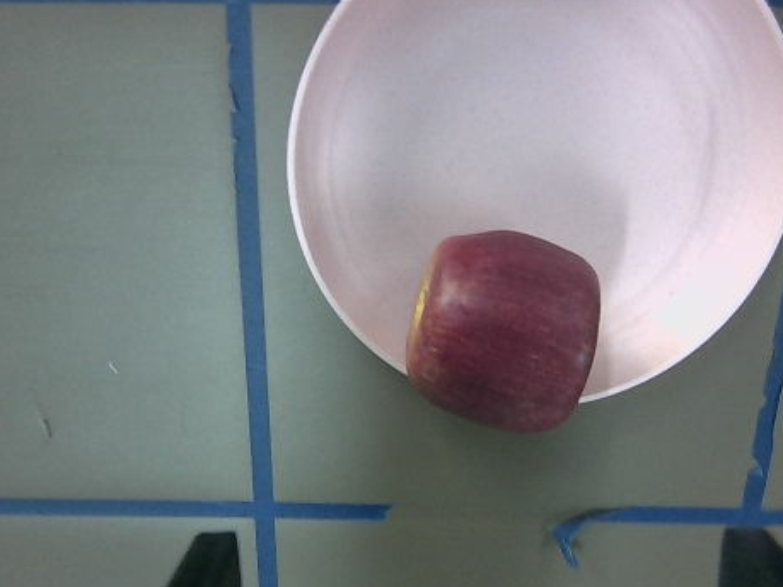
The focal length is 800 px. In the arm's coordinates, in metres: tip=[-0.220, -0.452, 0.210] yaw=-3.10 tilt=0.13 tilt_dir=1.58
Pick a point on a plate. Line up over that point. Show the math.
Plate: pixel (597, 103)
Going straight down, the gripper lands at: (461, 346)
Gap right in the image ≈ 0.056 m
Gap up in the image ≈ 0.078 m
Image right, in the arm's axes = (cos(yaw), sin(yaw)) = (cos(-3.10), sin(-3.10)) = (-0.999, -0.042)
Image up, in the arm's axes = (-sin(yaw), cos(yaw)) = (0.042, -0.999)
Move = gap right × image right + gap up × image up = 0.056 × (-0.999, -0.042) + 0.078 × (0.042, -0.999) = (-0.053, -0.080) m
Goal = tip + move = (-0.220, -0.452) + (-0.053, -0.080) = (-0.273, -0.532) m
Distance to move = √((-0.053)² + (-0.080)²) = 0.096 m
Lined up before the move (within 0.02 m)? 0.096 ≥ 0.02, so no
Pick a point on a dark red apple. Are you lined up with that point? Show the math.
Dark red apple: pixel (505, 316)
Going straight down, the gripper lands at: (461, 346)
Gap right in the image ≈ 0.015 m
Gap up in the image ≈ 0.010 m
Image right, in the arm's axes = (cos(yaw), sin(yaw)) = (cos(-3.10), sin(-3.10)) = (-0.999, -0.042)
Image up, in the arm's axes = (-sin(yaw), cos(yaw)) = (0.042, -0.999)
Move = gap right × image right + gap up × image up = 0.015 × (-0.999, -0.042) + 0.010 × (0.042, -0.999) = (-0.015, -0.011) m
Goal = tip + move = (-0.220, -0.452) + (-0.015, -0.011) = (-0.235, -0.463) m
Distance to move = √((-0.015)² + (-0.011)²) = 0.019 m
Lined up (within 0.02 m)? 0.019 < 0.02, so yes
